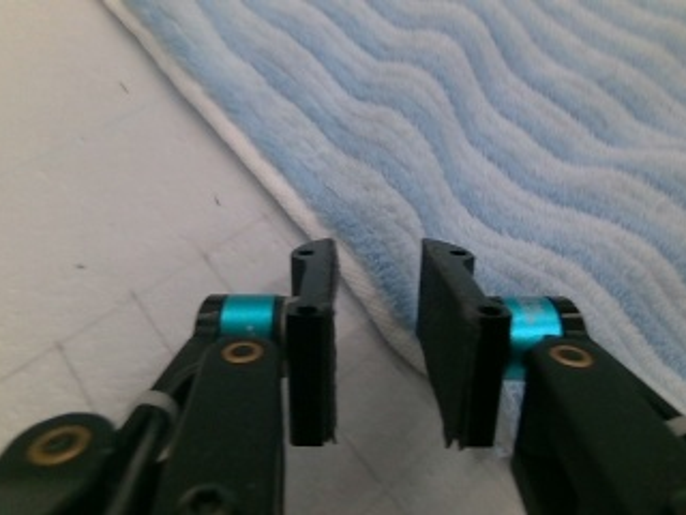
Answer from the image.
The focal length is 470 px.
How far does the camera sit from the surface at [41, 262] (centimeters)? Roughly 12.0 cm from the viewpoint.
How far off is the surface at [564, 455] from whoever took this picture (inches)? Somewhere near 2.3 in.
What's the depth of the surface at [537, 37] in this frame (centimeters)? Somewhere near 18.7 cm.
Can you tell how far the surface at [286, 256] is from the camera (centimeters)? The camera is 12.7 cm from the surface at [286, 256].
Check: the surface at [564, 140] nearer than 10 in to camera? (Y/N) Y
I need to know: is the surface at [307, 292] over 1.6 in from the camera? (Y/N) Y
